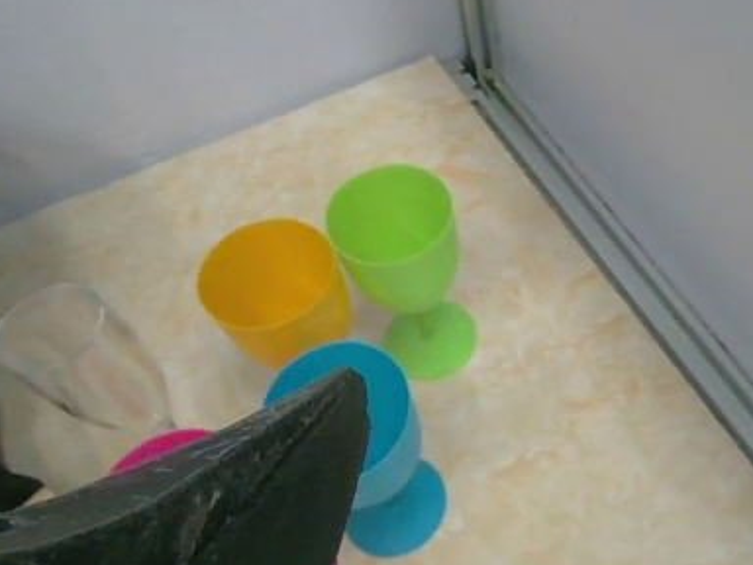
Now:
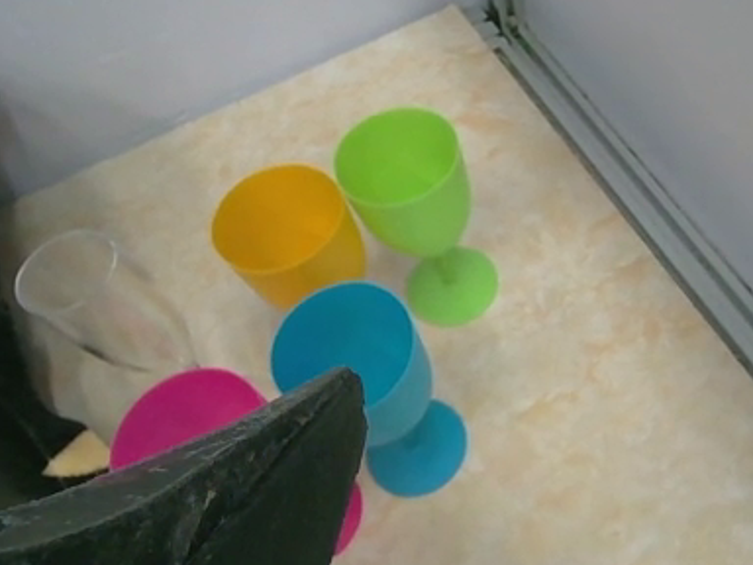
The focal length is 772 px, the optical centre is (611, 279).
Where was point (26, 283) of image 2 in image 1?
[6, 337]
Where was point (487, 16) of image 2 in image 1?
[464, 68]
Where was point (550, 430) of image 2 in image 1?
[530, 488]
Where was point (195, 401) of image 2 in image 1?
hidden
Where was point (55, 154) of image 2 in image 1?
[13, 192]
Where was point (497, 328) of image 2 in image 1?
[476, 383]
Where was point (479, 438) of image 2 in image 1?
[459, 496]
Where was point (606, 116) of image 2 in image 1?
[583, 172]
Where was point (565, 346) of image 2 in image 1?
[546, 402]
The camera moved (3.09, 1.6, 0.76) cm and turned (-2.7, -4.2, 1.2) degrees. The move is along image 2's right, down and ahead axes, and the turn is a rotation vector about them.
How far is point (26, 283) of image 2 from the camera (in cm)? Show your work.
Match in image 1: (6, 337)
Lens distortion: too large to triangulate
Depth by eye ≈ 40.7 cm
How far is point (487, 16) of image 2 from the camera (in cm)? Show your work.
Match in image 1: (464, 68)
Lens distortion: small
Corrected for the turn = (464, 68) rotated by (2.7, 4.2, -1.2) degrees = (516, 34)
Parallax in x = 516 - 487 = 29 px
Pixels from centre = 516 - 611 = -95 px
Depth = (focal length * move right - pixels from centre * move ahead) / parallax = (772 * 3.09 - (-95) * 0.76) / 29 = (2385.48 - (-72.2)) / 29 = 2457.68 / 29 = 84.7 cm
